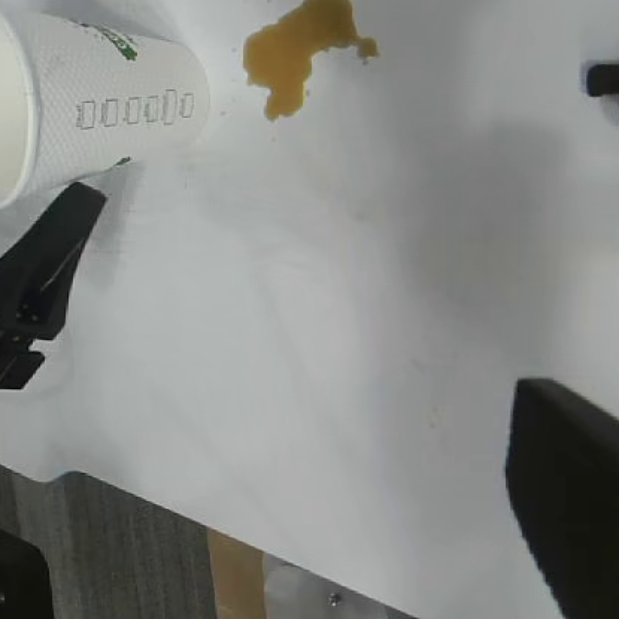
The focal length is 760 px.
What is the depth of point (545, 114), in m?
0.283
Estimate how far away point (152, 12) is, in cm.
40.2
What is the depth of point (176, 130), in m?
0.375
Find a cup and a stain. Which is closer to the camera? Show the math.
Cup: pixel (41, 100), depth ≈ 29.3 cm
Stain: pixel (279, 51), depth ≈ 35.4 cm
Depths: 29.3 < 35.4
Closer: cup
